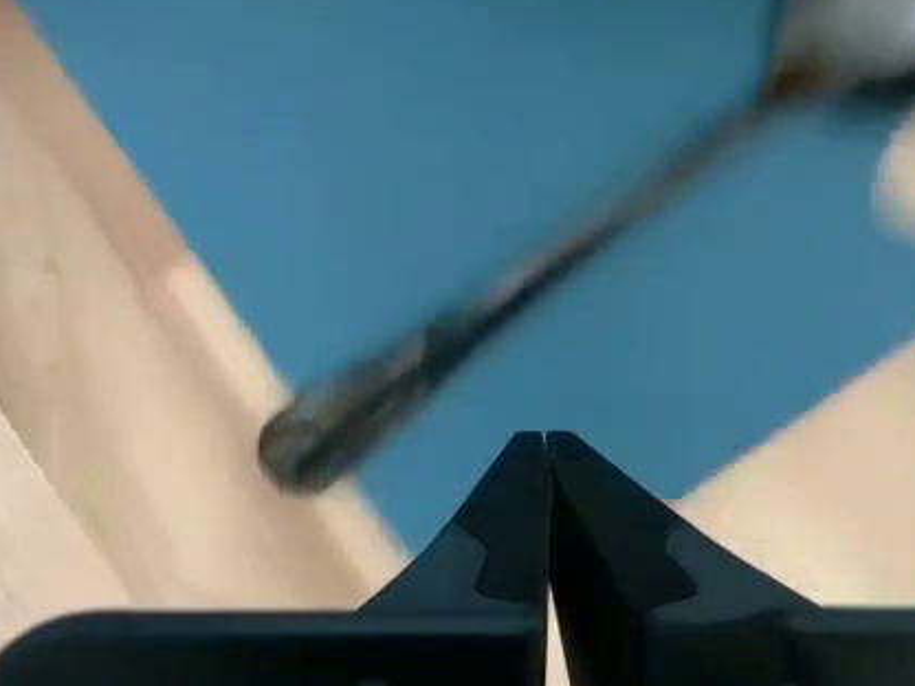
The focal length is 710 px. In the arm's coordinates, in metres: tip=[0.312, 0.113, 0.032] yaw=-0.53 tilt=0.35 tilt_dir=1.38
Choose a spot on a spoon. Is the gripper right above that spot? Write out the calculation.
Spoon: pixel (667, 198)
Going straight down, the gripper lands at: (559, 418)
Error right in the image ≈ 0.022 m
Error up in the image ≈ 0.046 m
Image right, in the arm's axes = (cos(yaw), sin(yaw)) = (cos(-0.53), sin(-0.53)) = (0.863, -0.506)
Image up, in the arm's axes = (-sin(yaw), cos(yaw)) = (0.506, 0.863)
Move = error right × image right + error up × image up = 0.022 × (0.863, -0.506) + 0.046 × (0.506, 0.863) = (0.042, 0.029) m
New position = tip + move = (0.312, 0.113) + (0.042, 0.029) = (0.354, 0.142) m
Length of the move = √(0.042² + 0.029²) = 0.051 m
Lined up (within 0.02 m)? 0.051 ≥ 0.02, so no
